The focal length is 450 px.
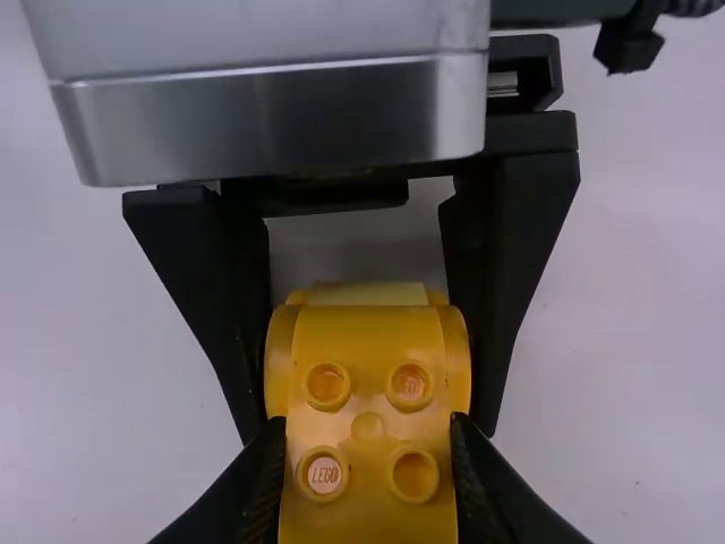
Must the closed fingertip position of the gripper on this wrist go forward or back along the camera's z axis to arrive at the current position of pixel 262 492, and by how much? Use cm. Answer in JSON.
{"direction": "back", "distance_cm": 2.2}

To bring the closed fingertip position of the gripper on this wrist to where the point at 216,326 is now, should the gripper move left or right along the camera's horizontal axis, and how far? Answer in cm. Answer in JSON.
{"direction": "left", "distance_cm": 3.4}

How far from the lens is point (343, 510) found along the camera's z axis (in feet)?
0.27

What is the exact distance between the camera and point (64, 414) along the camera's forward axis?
13.9 centimetres

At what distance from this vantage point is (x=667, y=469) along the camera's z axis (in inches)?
5.12

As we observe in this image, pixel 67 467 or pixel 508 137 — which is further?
pixel 67 467

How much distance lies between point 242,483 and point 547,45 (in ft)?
0.34

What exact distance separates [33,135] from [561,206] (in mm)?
211

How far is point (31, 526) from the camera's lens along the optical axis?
0.12 m

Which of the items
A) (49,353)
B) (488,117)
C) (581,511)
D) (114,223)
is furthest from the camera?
(114,223)

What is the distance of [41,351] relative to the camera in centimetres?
14.7

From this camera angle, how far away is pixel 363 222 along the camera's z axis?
167 mm

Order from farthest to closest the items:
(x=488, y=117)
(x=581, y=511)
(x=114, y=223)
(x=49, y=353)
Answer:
(x=114, y=223) → (x=49, y=353) → (x=581, y=511) → (x=488, y=117)

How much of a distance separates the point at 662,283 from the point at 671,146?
0.218 ft

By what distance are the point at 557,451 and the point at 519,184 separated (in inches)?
3.38

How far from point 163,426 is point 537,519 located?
0.386 ft

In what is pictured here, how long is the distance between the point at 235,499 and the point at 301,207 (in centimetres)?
8.8

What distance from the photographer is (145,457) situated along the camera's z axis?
0.13 metres

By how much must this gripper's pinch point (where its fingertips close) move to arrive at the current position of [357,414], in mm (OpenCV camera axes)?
(-2, -8, -8)

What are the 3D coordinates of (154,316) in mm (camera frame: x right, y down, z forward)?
(-72, 14, 152)

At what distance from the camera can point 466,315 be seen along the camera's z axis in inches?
4.79

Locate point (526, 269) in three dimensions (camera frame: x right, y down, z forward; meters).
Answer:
(0.037, -0.002, 0.101)

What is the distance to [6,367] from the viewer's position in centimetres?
14.5

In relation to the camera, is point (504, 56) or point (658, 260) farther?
point (658, 260)

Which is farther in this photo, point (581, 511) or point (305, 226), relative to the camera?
point (305, 226)

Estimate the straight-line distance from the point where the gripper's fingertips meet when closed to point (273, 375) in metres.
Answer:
0.02

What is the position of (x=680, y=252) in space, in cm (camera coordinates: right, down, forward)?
(11.6, -0.9, 16.1)
